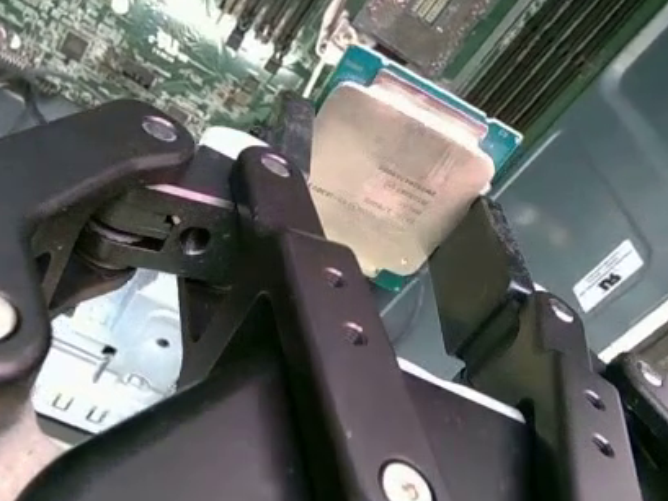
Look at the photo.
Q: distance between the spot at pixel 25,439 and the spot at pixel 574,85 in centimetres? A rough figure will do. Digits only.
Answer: 31
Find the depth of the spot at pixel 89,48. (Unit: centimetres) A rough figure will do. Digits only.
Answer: 31
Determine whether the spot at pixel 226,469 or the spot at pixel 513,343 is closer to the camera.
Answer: spot at pixel 226,469
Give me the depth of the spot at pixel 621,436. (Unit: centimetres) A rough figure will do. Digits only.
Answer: 9
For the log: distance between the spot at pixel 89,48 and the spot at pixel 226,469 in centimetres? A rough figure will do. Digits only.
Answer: 30
